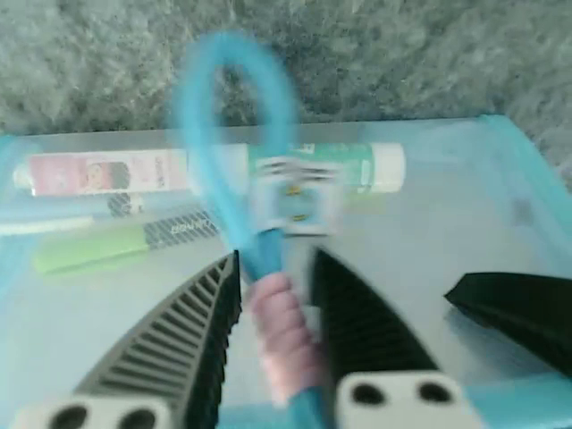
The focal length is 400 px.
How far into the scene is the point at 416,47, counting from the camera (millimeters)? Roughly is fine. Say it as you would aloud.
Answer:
one hundred fifty-seven millimetres
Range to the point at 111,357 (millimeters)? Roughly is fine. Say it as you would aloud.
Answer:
eighty-three millimetres
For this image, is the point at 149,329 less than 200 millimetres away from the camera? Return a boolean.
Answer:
true
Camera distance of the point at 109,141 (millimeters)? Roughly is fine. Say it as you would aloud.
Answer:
one hundred seventy millimetres
